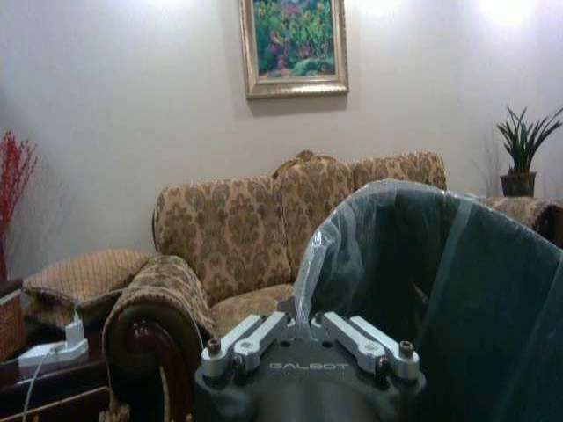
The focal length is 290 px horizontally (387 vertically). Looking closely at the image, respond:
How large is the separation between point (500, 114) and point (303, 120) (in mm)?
2023

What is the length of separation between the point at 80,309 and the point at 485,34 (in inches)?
134.43

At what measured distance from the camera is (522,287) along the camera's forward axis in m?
0.27

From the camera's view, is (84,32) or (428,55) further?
(428,55)

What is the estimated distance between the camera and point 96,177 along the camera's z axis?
1.74 metres

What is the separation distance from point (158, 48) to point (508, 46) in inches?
121.20

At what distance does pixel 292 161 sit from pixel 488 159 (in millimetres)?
2003

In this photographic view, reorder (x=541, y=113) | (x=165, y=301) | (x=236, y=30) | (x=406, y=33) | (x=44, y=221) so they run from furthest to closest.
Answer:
1. (x=541, y=113)
2. (x=406, y=33)
3. (x=236, y=30)
4. (x=44, y=221)
5. (x=165, y=301)

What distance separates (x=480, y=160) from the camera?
2662 mm

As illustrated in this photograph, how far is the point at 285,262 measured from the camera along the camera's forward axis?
1723 millimetres

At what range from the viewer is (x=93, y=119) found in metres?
1.73

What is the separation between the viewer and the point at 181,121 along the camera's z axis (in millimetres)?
1883

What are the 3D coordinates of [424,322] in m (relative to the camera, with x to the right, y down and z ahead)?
(0.152, 0.089, 0.310)

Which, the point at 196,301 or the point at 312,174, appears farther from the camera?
the point at 312,174

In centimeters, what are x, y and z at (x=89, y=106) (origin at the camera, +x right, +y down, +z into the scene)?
(-118.5, -48.5, 172.2)

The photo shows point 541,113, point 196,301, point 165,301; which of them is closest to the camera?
point 165,301

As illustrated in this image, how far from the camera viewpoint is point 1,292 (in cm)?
112.3

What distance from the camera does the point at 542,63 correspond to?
2.84 m

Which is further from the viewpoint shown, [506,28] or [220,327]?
[506,28]

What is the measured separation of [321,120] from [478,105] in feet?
5.20

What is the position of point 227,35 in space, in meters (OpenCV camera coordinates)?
(-0.395, -0.914, 1.954)

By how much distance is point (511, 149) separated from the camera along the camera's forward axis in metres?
2.52

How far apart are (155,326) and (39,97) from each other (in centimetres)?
140.0
